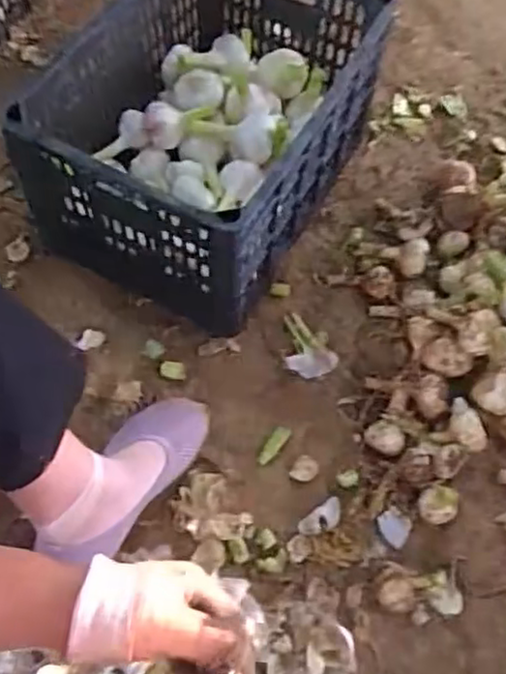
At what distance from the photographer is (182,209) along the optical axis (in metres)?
0.67

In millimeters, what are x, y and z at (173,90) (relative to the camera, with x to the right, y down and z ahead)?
(-110, -343, 933)

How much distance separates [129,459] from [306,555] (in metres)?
0.22

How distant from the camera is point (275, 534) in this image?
739mm

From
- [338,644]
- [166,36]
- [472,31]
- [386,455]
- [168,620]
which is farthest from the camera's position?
[472,31]

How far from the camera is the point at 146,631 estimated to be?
15.36 inches

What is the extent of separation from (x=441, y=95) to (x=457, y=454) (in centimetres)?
66.0

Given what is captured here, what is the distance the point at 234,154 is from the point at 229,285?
23.0 cm

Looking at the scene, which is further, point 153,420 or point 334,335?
point 334,335

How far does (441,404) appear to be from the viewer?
80.4 centimetres

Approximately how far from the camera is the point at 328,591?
714 millimetres

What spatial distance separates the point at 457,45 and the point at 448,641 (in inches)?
38.63

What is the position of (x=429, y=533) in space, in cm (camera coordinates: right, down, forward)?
(20.2, 22.5, 76.7)

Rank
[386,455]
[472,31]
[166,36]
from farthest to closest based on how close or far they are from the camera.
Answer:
1. [472,31]
2. [166,36]
3. [386,455]

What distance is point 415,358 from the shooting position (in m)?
0.85

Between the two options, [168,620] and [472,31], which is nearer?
[168,620]

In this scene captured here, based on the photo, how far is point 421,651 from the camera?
70.5 cm

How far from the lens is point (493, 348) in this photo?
0.78 metres

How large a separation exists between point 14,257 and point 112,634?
0.63 meters

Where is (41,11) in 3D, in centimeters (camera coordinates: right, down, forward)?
(-36.7, -56.5, 116.6)

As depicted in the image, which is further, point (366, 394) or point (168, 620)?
point (366, 394)

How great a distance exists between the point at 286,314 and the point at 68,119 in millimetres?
370

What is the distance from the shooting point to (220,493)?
0.76 m
